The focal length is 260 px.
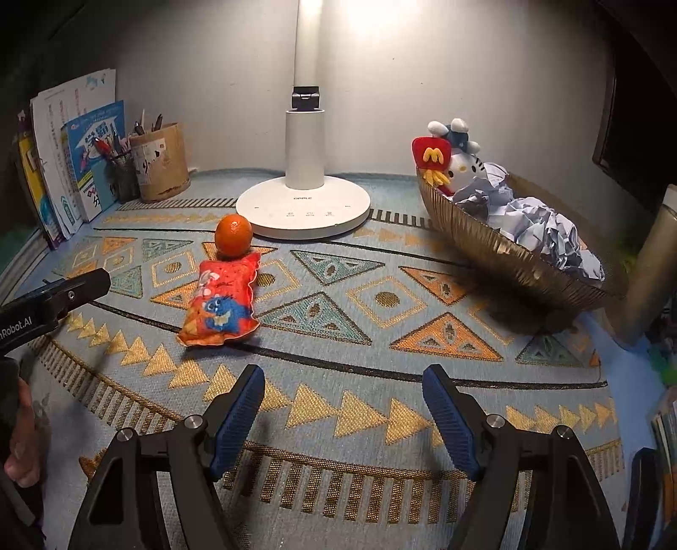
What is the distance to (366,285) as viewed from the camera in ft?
0.69

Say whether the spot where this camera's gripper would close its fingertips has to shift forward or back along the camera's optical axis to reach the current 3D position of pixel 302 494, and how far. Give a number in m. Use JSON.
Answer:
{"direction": "back", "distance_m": 0.027}

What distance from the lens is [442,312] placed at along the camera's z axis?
196mm

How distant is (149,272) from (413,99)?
37.8 cm

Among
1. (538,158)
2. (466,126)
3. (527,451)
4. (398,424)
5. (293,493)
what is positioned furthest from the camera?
(538,158)

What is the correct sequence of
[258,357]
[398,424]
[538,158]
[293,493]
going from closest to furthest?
[293,493] < [398,424] < [258,357] < [538,158]

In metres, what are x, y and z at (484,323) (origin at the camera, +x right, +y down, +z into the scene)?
(0.115, 0.018, 0.189)

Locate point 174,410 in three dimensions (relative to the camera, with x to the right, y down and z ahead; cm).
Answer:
(-10.1, 6.7, 12.4)

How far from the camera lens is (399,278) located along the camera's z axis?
0.22m

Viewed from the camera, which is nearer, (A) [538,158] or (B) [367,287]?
(B) [367,287]

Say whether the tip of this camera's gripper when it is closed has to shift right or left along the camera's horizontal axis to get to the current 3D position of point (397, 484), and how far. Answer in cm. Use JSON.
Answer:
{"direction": "right", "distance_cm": 2.8}

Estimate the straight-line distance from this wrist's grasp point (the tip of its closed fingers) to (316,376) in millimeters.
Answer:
30

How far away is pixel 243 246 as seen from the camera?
21.5cm

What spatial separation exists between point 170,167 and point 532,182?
0.56m

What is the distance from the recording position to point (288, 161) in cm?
28.4

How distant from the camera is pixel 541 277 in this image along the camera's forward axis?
0.459ft

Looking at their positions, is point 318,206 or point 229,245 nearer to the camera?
point 229,245

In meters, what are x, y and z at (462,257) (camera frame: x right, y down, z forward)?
(0.126, -0.045, 0.251)

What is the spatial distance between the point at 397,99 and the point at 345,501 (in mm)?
410

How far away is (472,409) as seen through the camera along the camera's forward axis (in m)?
0.08

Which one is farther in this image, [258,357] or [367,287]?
[367,287]

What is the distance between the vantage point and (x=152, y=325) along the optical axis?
167mm

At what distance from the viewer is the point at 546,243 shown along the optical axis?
5.11 inches

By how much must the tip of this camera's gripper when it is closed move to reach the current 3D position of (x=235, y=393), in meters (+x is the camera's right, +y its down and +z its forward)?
(-0.041, -0.001, -0.040)

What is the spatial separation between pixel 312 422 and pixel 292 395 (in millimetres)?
20

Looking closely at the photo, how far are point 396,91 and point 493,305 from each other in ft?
0.96

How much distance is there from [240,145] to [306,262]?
0.28 metres
